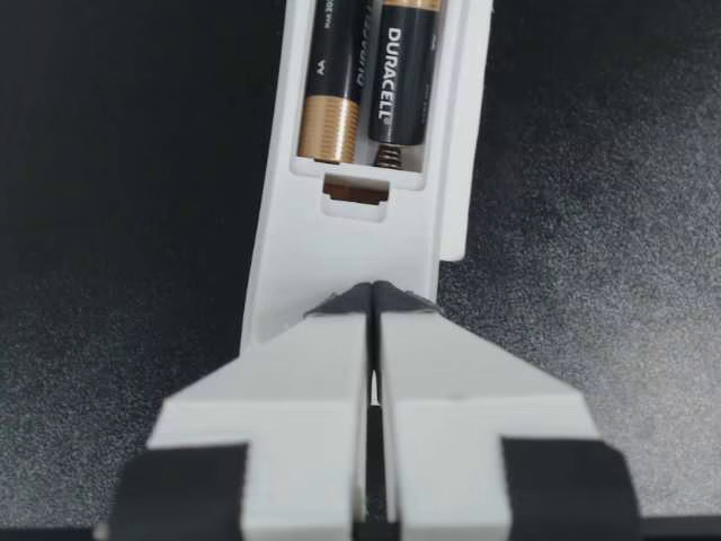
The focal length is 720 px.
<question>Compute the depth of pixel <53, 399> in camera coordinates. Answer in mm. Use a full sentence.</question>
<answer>The camera sees pixel <53, 399> at a depth of 185 millimeters.</answer>
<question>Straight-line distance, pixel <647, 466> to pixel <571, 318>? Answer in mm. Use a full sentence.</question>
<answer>The distance of pixel <647, 466> from pixel <571, 318> is about 44 millimeters.</answer>
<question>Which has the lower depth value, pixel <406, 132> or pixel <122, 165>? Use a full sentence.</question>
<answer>Looking at pixel <406, 132> and pixel <122, 165>, what sits nearer the lens is pixel <406, 132>.</answer>
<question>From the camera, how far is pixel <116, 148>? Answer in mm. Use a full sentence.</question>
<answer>The camera sees pixel <116, 148> at a depth of 189 millimeters.</answer>
